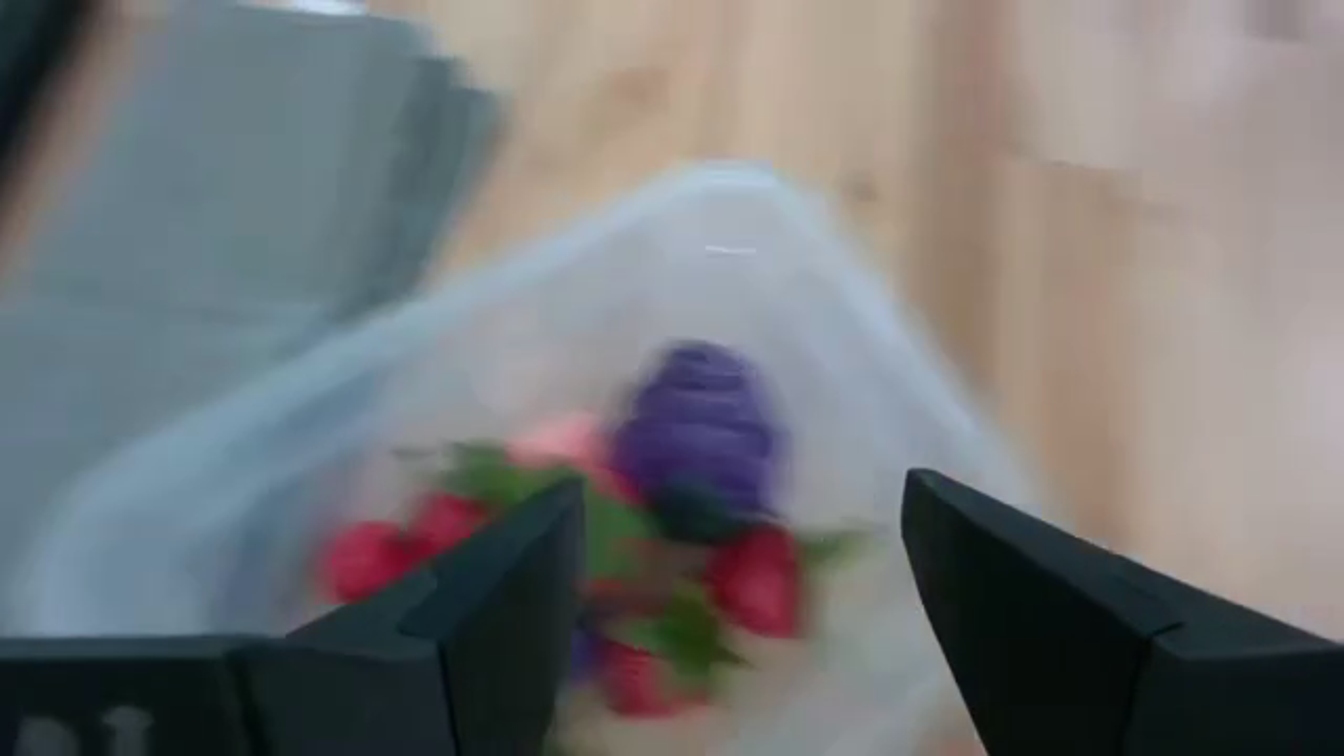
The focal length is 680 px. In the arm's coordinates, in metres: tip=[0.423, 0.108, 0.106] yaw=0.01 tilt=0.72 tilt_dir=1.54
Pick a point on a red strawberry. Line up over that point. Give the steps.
Red strawberry: pixel (752, 576)
Where the gripper would land: (707, 562)
Offset right in the picture ≈ 0.012 m
Offset up in the picture ≈ -0.004 m
Picture right, in the arm's axes = (cos(yaw), sin(yaw)) = (cos(0.01), sin(0.01)) = (1.000, 0.010)
Picture up, in the arm's axes = (-sin(yaw), cos(yaw)) = (-0.010, 1.000)
Move = offset right · picture right + offset up · picture up = 0.012 · (1.000, 0.010) + (-0.004) · (-0.010, 1.000) = (0.012, -0.004) m
Target = tip + move = (0.423, 0.108) + (0.012, -0.004) = (0.435, 0.104) m
Length of the move = √(0.012² + (-0.004)²) = 0.013 m
Lined up already (within 0.02 m)? 0.013 < 0.02, so yes
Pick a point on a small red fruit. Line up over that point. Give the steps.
Small red fruit: pixel (450, 517)
Where the gripper would land: (707, 562)
Offset right in the picture ≈ -0.069 m
Offset up in the picture ≈ 0.011 m
Picture right, in the arm's axes = (cos(yaw), sin(yaw)) = (cos(0.01), sin(0.01)) = (1.000, 0.010)
Picture up, in the arm's axes = (-sin(yaw), cos(yaw)) = (-0.010, 1.000)
Move = offset right · picture right + offset up · picture up = -0.069 · (1.000, 0.010) + 0.011 · (-0.010, 1.000) = (-0.069, 0.010) m
Target = tip + move = (0.423, 0.108) + (-0.069, 0.010) = (0.354, 0.118) m
Length of the move = √((-0.069)² + 0.010²) = 0.070 m
Lined up already (within 0.02 m)? 0.070 ≥ 0.02, so no
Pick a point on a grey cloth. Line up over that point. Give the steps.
Grey cloth: pixel (267, 187)
Where the gripper would land: (707, 562)
Offset right in the picture ≈ -0.147 m
Offset up in the picture ≈ 0.122 m
Picture right, in the arm's axes = (cos(yaw), sin(yaw)) = (cos(0.01), sin(0.01)) = (1.000, 0.010)
Picture up, in the arm's axes = (-sin(yaw), cos(yaw)) = (-0.010, 1.000)
Move = offset right · picture right + offset up · picture up = -0.147 · (1.000, 0.010) + 0.122 · (-0.010, 1.000) = (-0.148, 0.121) m
Target = tip + move = (0.423, 0.108) + (-0.148, 0.121) = (0.275, 0.229) m
Length of the move = √((-0.148)² + 0.121²) = 0.191 m
Lined up already (within 0.02 m)? 0.191 ≥ 0.02, so no
